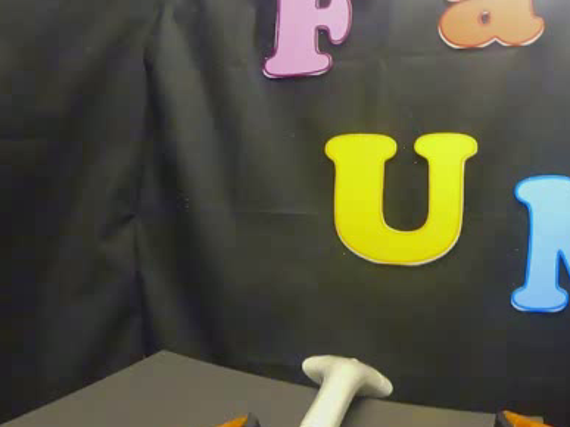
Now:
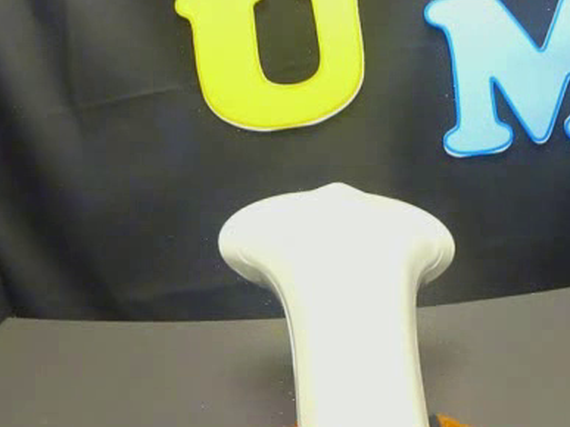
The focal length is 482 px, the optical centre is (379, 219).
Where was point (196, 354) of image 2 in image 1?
[273, 402]
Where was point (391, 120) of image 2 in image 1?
[474, 272]
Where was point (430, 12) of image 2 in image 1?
[520, 189]
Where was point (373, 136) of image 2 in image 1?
[459, 282]
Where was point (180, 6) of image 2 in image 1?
[329, 150]
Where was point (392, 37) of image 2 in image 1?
[487, 205]
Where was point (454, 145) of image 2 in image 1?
[519, 301]
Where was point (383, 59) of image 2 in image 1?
[477, 221]
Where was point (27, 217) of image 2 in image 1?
[175, 280]
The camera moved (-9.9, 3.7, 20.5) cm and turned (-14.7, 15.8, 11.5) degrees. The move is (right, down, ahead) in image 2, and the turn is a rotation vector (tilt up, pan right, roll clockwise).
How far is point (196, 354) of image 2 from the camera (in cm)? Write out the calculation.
Match in image 1: (273, 402)
Lens distortion: too large to triangulate
Estimated depth ≈ 30.6 cm
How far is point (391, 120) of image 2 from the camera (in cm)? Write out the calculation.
Match in image 1: (474, 272)
Lens distortion: too large to triangulate
Estimated depth ≈ 76.3 cm
